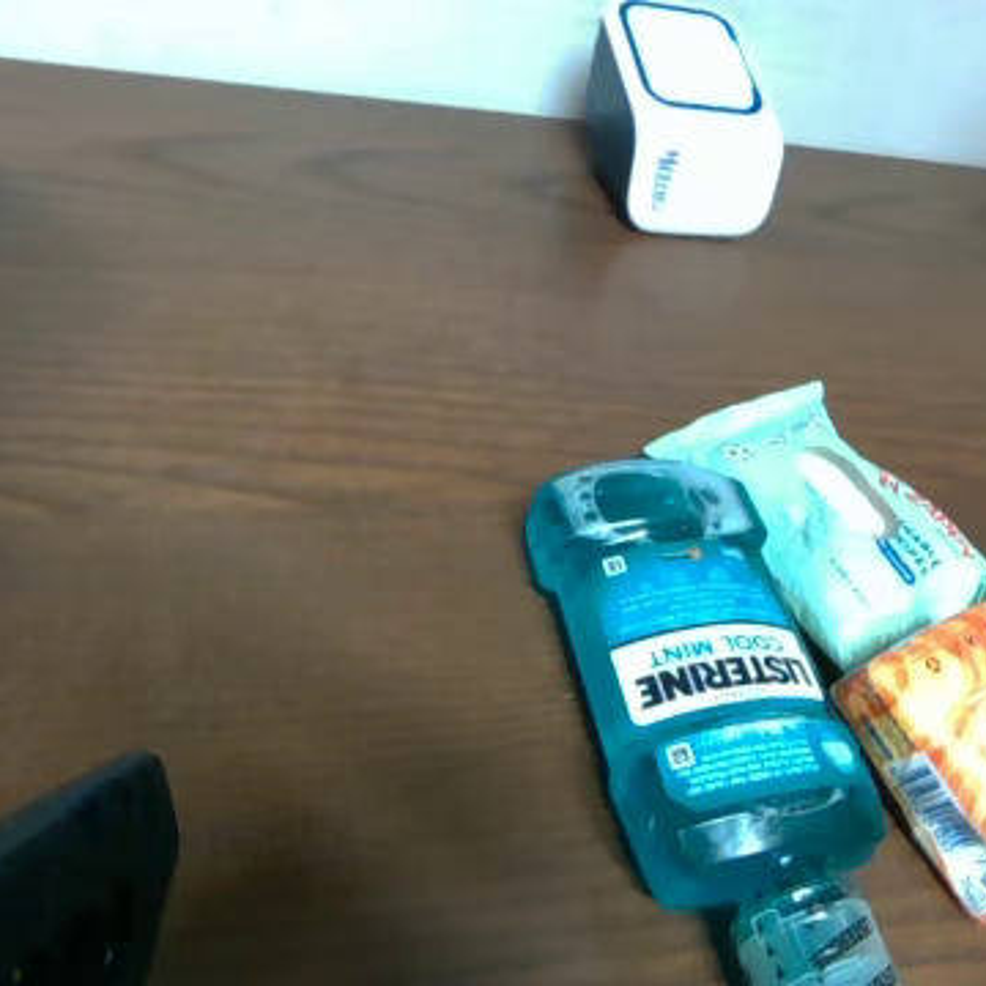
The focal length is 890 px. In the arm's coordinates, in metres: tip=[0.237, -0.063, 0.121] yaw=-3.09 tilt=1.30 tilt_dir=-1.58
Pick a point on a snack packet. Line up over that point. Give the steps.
Snack packet: pixel (959, 721)
Where the gripper would land: below the image
Error right in the image ~ 0.122 m
Error up in the image ~ 0.088 m
Image right, in the arm's axes = (cos(yaw), sin(yaw)) = (cos(-3.09), sin(-3.09)) = (-0.999, -0.052)
Image up, in the arm's axes = (-sin(yaw), cos(yaw)) = (0.052, -0.999)
Move = error right * image right + error up * image up = 0.122 * (-0.999, -0.052) + 0.088 * (0.052, -0.999) = (-0.117, -0.094) m
Goal = tip + move = (0.237, -0.063) + (-0.117, -0.094) = (0.120, -0.157) m
Length of the move = sqrt((-0.117)**2 + (-0.094)**2) = 0.150 m
Lined up already (within 0.02 m)? 0.150 >= 0.02, so no
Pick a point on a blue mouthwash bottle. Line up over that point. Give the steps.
Blue mouthwash bottle: pixel (735, 770)
Where the gripper would land: below the image
Error right in the image ~ 0.057 m
Error up in the image ~ 0.065 m
Image right, in the arm's axes = (cos(yaw), sin(yaw)) = (cos(-3.09), sin(-3.09)) = (-0.999, -0.052)
Image up, in the arm's axes = (-sin(yaw), cos(yaw)) = (0.052, -0.999)
Move = error right * image right + error up * image up = 0.057 * (-0.999, -0.052) + 0.065 * (0.052, -0.999) = (-0.054, -0.068) m
Goal = tip + move = (0.237, -0.063) + (-0.054, -0.068) = (0.183, -0.131) m
Length of the move = sqrt((-0.054)**2 + (-0.068)**2) = 0.087 m
Lined up already (within 0.02 m)? 0.087 >= 0.02, so no
